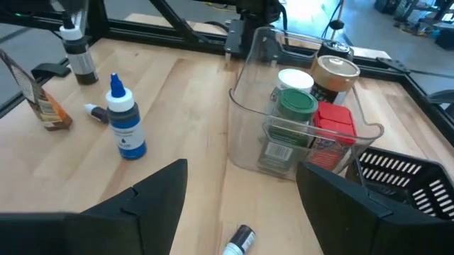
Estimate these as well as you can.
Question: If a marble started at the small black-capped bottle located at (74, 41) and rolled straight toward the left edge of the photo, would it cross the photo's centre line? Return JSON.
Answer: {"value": "no"}

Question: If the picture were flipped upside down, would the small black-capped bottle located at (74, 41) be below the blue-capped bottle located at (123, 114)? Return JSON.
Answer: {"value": "yes"}

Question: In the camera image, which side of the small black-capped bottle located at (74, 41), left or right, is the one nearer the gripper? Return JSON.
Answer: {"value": "right"}

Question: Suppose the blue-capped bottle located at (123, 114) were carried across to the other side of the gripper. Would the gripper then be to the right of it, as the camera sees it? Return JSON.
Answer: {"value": "no"}

